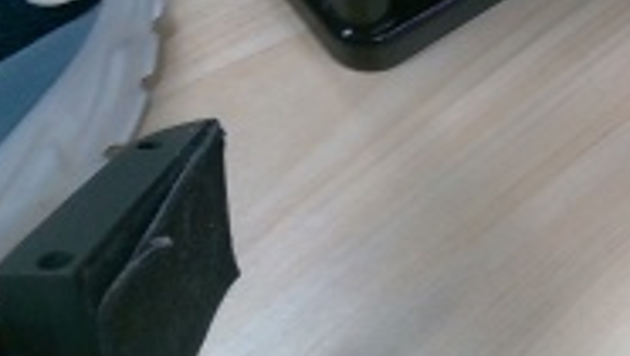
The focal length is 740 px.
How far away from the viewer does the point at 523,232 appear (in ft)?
0.549

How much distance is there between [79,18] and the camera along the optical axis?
167 millimetres

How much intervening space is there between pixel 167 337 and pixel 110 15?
0.371 ft

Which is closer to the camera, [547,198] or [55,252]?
[55,252]

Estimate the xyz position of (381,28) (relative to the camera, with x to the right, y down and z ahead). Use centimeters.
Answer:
(1.6, -3.7, 17.8)

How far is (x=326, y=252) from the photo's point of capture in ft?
0.561

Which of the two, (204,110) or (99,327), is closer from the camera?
(99,327)

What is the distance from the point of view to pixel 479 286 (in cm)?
16.4

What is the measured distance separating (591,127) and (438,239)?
0.158ft

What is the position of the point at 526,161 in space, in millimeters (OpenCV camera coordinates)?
(52, -4, 174)

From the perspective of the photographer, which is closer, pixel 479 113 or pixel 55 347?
pixel 55 347

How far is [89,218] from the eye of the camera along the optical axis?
0.245ft

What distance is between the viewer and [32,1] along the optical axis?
15.8 cm

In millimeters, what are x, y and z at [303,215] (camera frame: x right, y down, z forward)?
(-2, 8, 175)

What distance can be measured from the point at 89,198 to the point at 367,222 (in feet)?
0.329

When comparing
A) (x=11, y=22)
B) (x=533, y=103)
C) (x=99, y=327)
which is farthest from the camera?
(x=533, y=103)

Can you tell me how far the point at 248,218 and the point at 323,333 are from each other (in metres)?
0.032

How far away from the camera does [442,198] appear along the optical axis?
0.567 ft

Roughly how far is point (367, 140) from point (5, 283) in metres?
0.122

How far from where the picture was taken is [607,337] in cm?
15.6

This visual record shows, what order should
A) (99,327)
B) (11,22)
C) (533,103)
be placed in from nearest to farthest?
(99,327) → (11,22) → (533,103)

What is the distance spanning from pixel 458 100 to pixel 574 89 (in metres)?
0.030

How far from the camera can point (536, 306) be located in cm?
16.1
